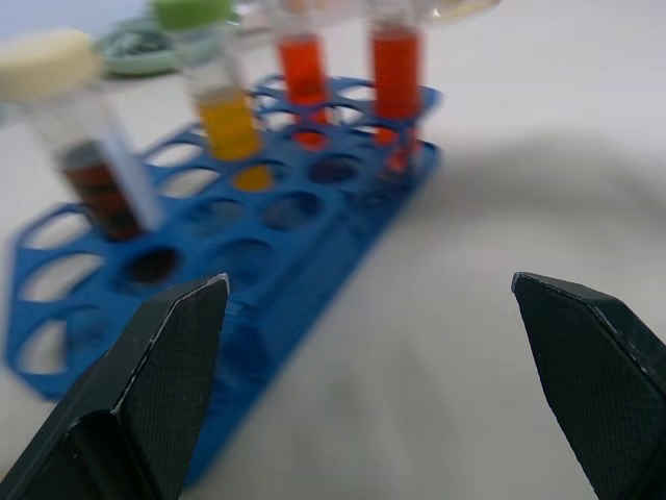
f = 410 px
depth at point x=102, y=141: 148 millimeters
d_depth(point x=132, y=227, point x=45, y=315): 22 millimeters
depth of point x=267, y=348: 152 millimeters
point x=212, y=44 range from camera: 177 millimeters
estimated depth of point x=82, y=73: 132 millimeters
point x=382, y=401 depth estimate: 152 millimeters
